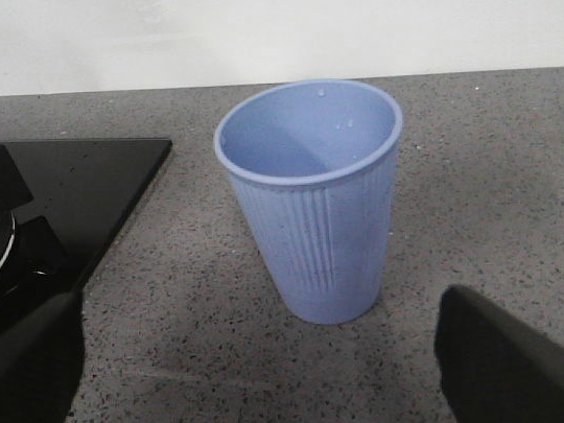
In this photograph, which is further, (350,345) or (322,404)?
(350,345)

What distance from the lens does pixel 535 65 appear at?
433mm

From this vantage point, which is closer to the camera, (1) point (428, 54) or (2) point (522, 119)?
(2) point (522, 119)

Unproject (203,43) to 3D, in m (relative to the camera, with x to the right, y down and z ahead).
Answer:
(-0.074, -0.158, 0.473)

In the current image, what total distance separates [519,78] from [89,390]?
0.387 meters

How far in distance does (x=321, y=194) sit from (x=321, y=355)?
10.0 centimetres

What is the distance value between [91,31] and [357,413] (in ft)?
1.397

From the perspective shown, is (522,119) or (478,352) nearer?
(478,352)

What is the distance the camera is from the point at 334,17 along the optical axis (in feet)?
1.421

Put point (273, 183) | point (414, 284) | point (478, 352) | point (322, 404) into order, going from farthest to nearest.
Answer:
point (414, 284) > point (322, 404) > point (273, 183) > point (478, 352)

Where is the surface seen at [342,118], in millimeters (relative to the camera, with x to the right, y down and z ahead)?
(30, -46, 253)

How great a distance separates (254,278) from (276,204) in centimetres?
11.1

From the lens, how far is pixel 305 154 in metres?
0.267

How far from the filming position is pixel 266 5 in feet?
1.433

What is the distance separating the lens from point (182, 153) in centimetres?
42.1

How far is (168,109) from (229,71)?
6.9cm

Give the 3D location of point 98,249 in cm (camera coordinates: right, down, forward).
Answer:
(-12.0, 2.5, 33.4)

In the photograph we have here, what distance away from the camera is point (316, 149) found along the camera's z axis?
0.266 meters

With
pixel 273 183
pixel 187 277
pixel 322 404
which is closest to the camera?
pixel 273 183

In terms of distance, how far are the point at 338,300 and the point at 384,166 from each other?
7.7 centimetres

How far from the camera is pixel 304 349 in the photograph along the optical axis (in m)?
0.262

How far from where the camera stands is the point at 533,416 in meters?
0.079

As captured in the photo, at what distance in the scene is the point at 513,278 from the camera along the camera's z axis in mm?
277
